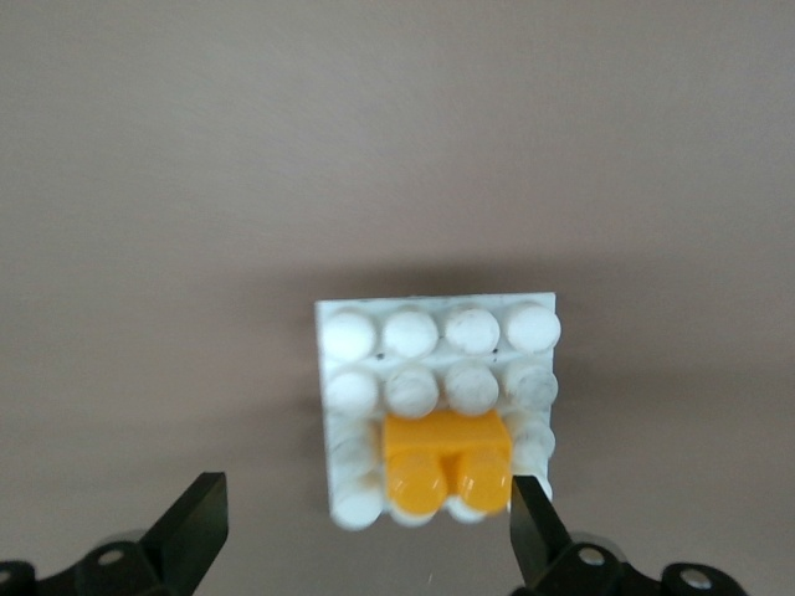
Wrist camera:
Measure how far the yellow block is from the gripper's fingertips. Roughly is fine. About 0.05 meters.
